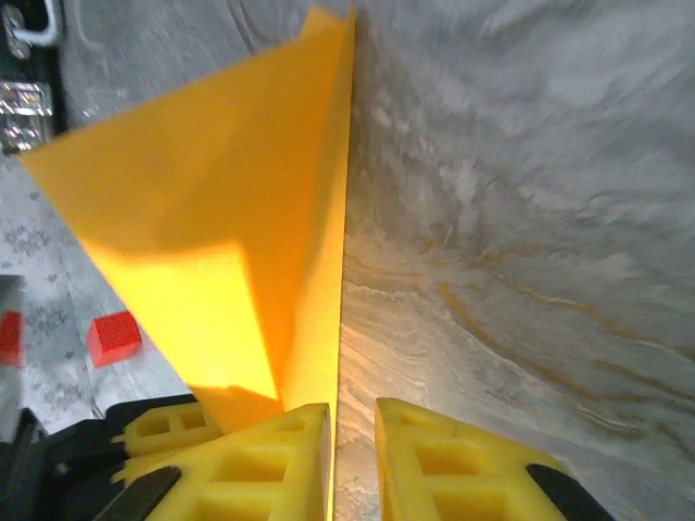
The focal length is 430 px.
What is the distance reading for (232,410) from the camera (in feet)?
0.44

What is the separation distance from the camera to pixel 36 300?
1.920 ft

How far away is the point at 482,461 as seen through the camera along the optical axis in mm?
67

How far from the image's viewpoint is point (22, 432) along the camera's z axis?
145mm

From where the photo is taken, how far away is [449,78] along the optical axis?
9.8cm

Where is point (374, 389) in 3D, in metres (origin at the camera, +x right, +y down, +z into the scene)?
(0.008, 0.043, 0.141)

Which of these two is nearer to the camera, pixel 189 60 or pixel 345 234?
pixel 345 234

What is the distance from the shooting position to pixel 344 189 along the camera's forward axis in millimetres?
132

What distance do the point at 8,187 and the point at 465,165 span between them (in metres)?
0.67

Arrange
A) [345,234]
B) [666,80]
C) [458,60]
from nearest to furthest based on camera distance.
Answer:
[666,80] → [458,60] → [345,234]

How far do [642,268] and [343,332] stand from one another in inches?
3.62

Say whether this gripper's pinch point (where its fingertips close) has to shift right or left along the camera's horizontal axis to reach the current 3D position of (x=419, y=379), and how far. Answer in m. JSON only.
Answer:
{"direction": "right", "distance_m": 0.020}

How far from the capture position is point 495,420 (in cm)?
10.7

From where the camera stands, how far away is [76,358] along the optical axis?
24.52 inches

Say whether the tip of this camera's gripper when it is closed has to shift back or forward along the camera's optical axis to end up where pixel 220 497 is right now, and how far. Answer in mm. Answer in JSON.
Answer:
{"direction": "back", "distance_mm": 35}

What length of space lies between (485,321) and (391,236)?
0.04 m

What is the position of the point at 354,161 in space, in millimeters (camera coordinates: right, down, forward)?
(2, -30, 126)

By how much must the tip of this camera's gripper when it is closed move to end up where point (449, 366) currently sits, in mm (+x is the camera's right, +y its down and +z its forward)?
(26, -7, 22)

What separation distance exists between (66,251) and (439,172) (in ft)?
1.91

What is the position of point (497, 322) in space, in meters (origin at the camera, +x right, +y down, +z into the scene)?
(0.036, 0.015, 0.102)

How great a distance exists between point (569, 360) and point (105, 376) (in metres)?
0.55

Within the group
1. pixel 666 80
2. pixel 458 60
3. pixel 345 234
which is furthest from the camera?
pixel 345 234

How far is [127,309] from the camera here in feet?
1.20

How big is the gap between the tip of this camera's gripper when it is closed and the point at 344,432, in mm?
71

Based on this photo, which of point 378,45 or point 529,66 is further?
point 378,45

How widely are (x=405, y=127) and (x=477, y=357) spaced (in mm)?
62
